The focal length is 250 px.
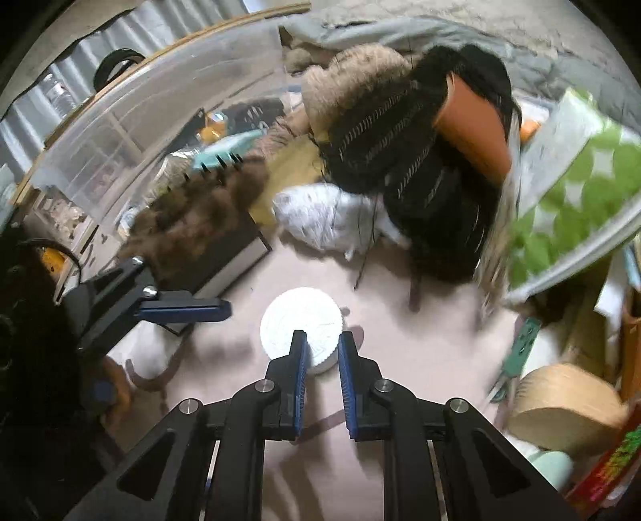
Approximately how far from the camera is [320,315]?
0.443 feet

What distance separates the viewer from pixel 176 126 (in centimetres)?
62.0

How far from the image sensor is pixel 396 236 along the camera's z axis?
0.450 ft

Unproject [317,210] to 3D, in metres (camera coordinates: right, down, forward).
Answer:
(-0.003, -0.043, 0.159)

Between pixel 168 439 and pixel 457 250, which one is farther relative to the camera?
pixel 457 250

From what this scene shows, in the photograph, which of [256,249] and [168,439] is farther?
[256,249]

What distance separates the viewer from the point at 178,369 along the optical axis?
0.16 metres

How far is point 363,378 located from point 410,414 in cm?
2.5

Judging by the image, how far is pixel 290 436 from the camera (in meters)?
0.07

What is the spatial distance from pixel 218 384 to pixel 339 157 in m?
0.16

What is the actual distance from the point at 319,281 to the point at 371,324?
0.05m

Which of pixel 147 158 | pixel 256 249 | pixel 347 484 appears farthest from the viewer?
pixel 147 158

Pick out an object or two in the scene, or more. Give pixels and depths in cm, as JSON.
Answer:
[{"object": "white lid", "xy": [301, 322], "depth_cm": 13.5}]

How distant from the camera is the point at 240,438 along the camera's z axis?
0.06m

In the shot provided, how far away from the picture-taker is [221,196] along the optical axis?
0.480 feet

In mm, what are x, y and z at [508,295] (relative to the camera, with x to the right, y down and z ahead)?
(110, 11, 117)

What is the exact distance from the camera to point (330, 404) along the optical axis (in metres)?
0.12

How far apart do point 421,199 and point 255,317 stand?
130mm
